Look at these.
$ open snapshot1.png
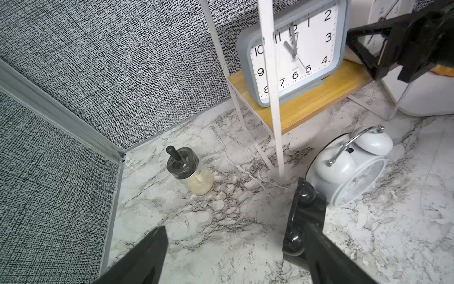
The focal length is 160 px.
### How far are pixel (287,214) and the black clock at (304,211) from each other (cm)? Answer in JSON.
{"value_cm": 11.1}

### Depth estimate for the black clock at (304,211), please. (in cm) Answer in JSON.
{"value_cm": 20.8}

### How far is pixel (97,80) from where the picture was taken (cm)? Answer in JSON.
{"value_cm": 47.0}

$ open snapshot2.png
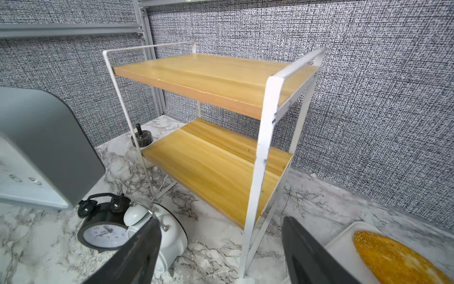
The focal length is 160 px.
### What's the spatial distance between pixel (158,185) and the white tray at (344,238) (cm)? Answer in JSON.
{"value_cm": 51.3}

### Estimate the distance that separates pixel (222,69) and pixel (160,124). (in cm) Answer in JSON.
{"value_cm": 64.3}

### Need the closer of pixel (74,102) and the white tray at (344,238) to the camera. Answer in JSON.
{"value": "white tray at (344,238)"}

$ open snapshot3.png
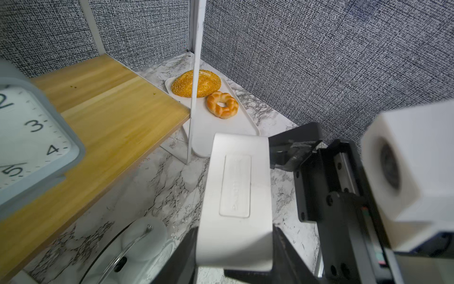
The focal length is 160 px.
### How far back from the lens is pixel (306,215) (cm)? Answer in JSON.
{"value_cm": 13.7}

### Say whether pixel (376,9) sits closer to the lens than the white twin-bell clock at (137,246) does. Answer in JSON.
{"value": false}

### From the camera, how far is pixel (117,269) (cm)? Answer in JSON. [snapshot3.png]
{"value_cm": 17.5}

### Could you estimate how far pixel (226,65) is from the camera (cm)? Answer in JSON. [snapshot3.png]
{"value_cm": 67.6}

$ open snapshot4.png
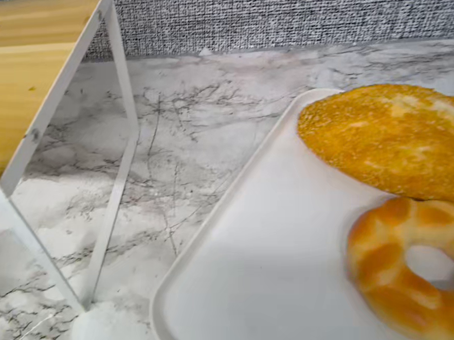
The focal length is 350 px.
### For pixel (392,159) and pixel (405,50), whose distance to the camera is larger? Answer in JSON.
{"value": "pixel (405,50)"}

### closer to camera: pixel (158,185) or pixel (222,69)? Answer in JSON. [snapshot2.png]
{"value": "pixel (222,69)"}

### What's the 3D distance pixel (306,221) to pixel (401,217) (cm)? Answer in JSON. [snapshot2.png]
{"value_cm": 24.6}

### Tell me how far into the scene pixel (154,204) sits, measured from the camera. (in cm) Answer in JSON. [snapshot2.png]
{"value_cm": 31.0}

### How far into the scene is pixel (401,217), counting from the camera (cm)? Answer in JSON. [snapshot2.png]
{"value_cm": 40.6}

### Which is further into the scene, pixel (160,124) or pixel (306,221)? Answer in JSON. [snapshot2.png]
{"value": "pixel (160,124)"}

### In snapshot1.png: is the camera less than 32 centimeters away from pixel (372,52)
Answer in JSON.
{"value": true}

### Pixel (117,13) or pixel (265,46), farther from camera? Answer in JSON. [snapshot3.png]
{"value": "pixel (265,46)"}

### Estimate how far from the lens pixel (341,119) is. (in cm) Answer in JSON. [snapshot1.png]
{"value_cm": 39.1}

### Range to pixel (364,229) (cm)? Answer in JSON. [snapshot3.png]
{"value_cm": 9.8}

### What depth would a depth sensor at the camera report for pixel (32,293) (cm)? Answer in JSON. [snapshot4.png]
{"value_cm": 27.5}

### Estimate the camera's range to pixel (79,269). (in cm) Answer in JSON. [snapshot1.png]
{"value_cm": 37.7}

